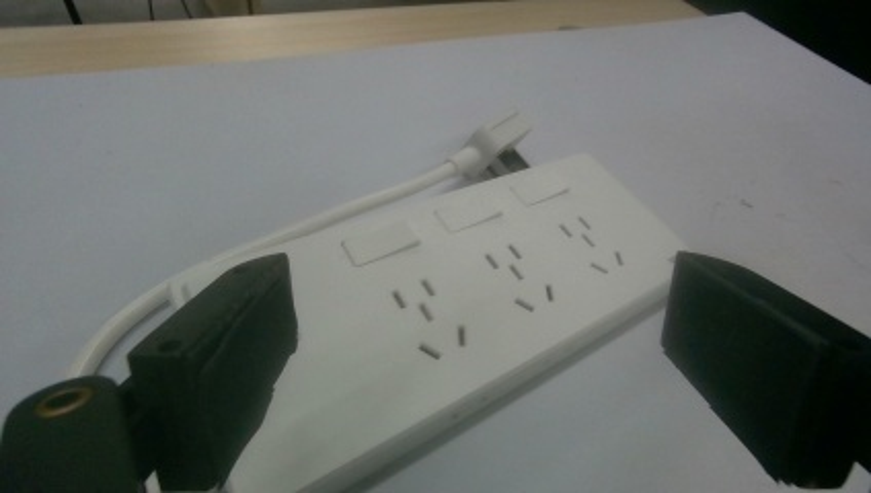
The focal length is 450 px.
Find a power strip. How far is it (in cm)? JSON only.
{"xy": [463, 286], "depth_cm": 17.6}
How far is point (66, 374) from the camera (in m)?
0.155
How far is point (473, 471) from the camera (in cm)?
15.6
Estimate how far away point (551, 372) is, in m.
0.187
